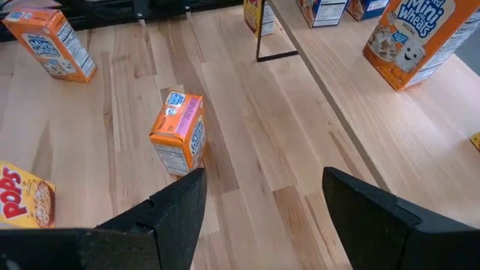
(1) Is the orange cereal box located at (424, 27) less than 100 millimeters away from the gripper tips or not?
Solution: No
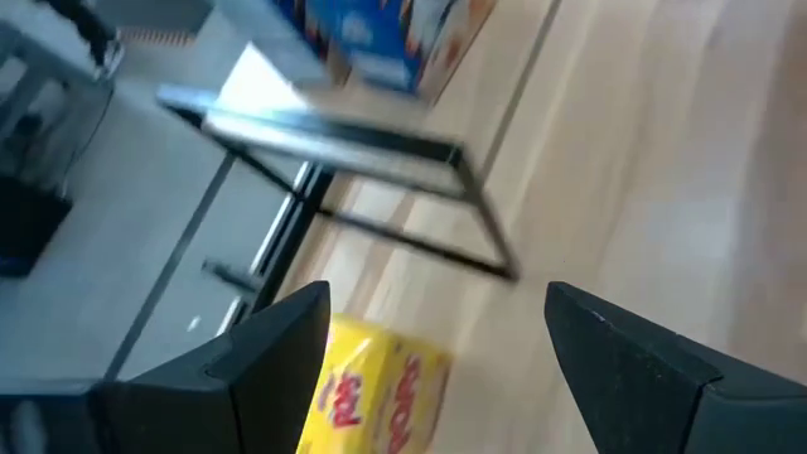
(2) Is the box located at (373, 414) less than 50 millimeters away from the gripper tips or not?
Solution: No
